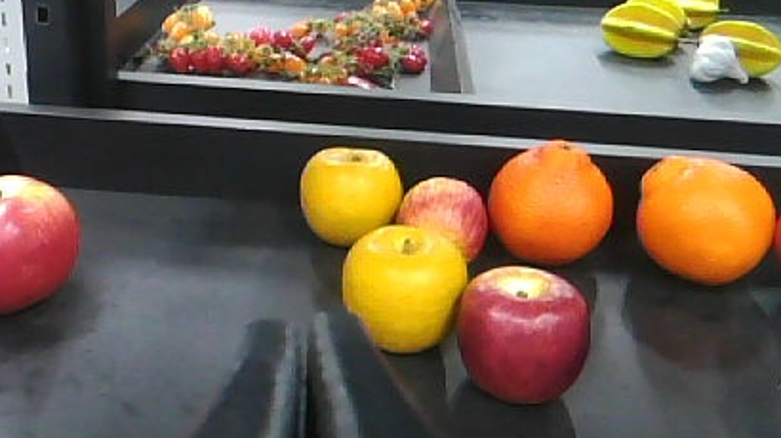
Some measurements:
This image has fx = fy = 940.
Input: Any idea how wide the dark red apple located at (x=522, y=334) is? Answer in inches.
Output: 3.0
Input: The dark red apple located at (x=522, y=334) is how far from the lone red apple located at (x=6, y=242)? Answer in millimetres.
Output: 329
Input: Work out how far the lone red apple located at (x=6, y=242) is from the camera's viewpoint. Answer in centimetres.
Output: 61.1
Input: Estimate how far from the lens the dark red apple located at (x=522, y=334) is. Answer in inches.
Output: 21.7
